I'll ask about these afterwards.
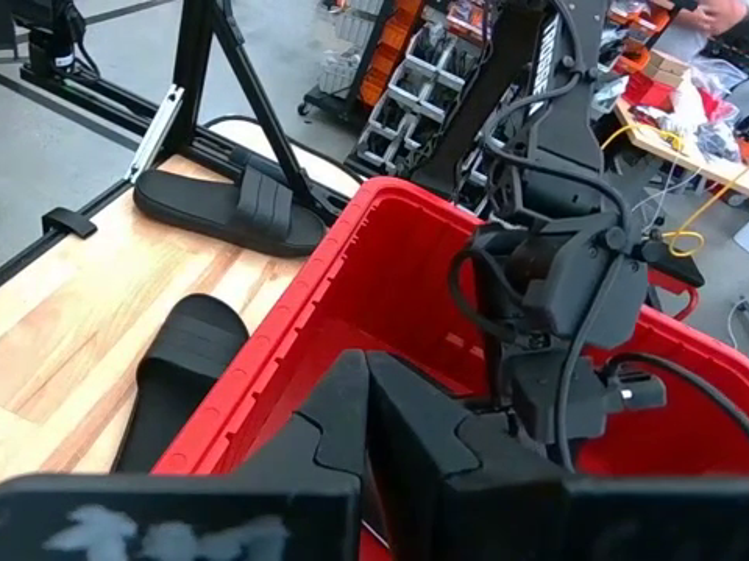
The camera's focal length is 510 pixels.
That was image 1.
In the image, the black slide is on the left.
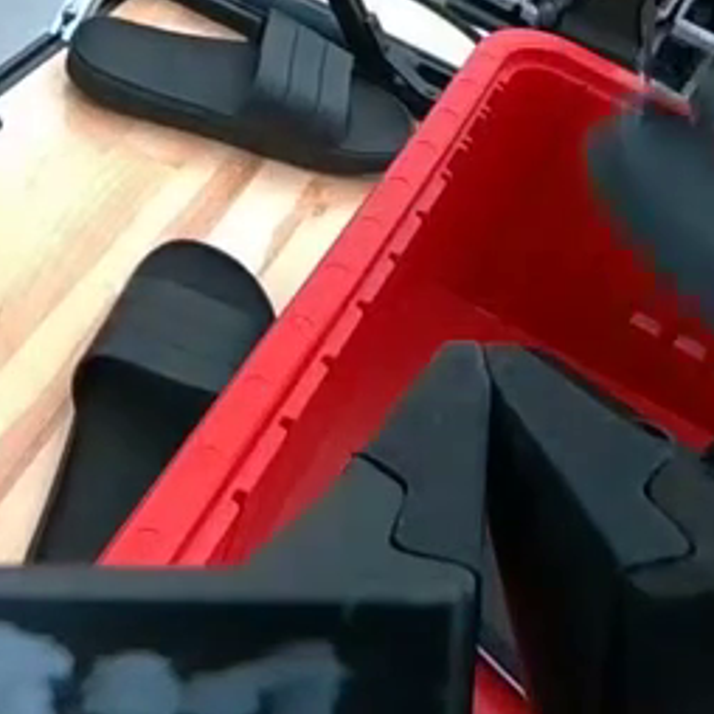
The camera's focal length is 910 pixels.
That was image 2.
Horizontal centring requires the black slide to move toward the right.
